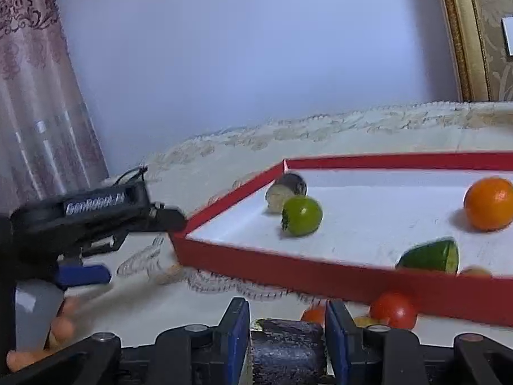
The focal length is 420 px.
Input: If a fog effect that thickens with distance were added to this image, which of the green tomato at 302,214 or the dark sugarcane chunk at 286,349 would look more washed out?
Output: the green tomato
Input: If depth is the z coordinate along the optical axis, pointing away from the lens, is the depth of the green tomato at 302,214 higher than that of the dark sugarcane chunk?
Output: yes
